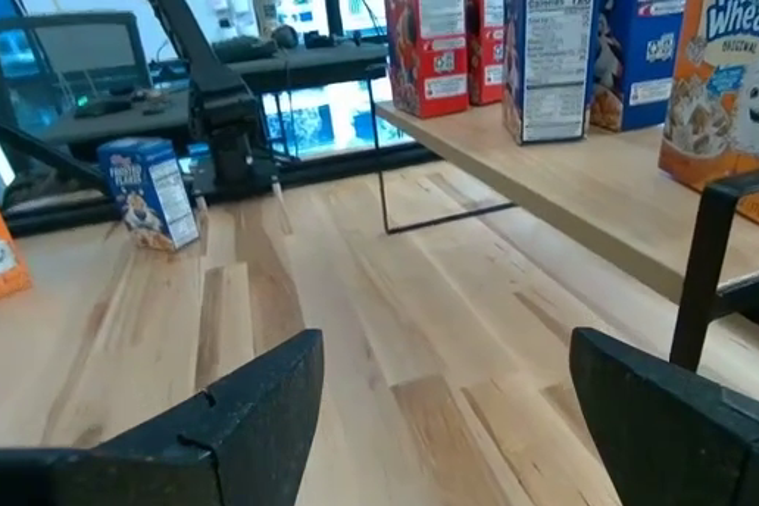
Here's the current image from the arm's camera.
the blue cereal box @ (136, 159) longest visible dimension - 12.9 cm
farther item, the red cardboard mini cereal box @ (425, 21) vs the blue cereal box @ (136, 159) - the blue cereal box
